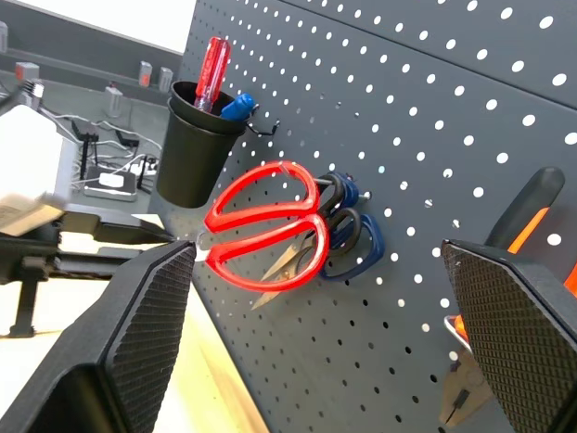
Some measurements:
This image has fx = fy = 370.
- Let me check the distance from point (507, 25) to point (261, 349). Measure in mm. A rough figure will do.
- Looks like 365 millimetres.
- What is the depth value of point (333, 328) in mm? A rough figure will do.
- Approximately 318 millimetres.
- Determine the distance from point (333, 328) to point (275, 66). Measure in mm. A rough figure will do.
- 268 millimetres or so.
